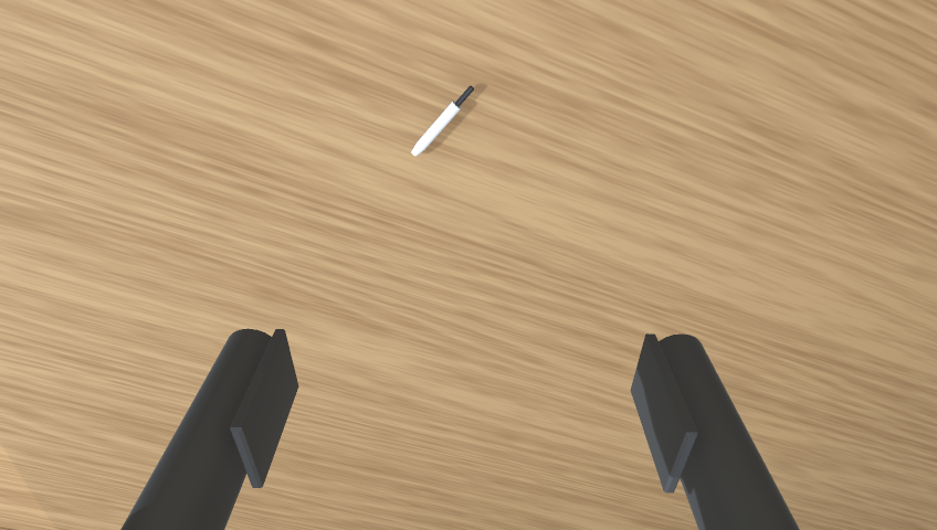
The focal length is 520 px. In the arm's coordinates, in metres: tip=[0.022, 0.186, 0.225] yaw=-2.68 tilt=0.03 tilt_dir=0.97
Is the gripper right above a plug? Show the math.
Plug: at (441, 123)
Spot straight below the gripper: (478, 74)
Offset right in the picture ≈ -0.021 m
Offset up in the picture ≈ -0.027 m
Picture right, in the arm's axes = (cos(yaw), sin(yaw)) = (cos(-2.68), sin(-2.68)) = (-0.895, -0.445)
Picture up, in the arm's axes = (-sin(yaw), cos(yaw)) = (0.445, -0.895)
Move = offset right × picture right + offset up × picture up = -0.021 × (-0.895, -0.445) + (-0.027) × (0.445, -0.895) = (0.007, 0.034) m
Target = tip + move = (0.022, 0.186) + (0.007, 0.034) = (0.029, 0.220) m
Distance to move = √(0.007² + 0.034²) = 0.035 m
Lined up (within 0.02 m)? 0.035 ≥ 0.02, so no
